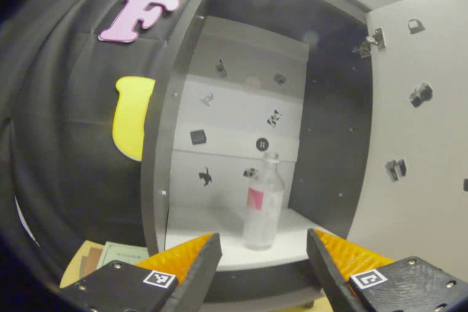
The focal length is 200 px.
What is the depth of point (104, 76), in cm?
52.0
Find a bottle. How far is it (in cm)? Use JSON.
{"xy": [264, 209], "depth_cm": 31.3}
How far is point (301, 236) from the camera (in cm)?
39.1
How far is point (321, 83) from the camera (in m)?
0.548
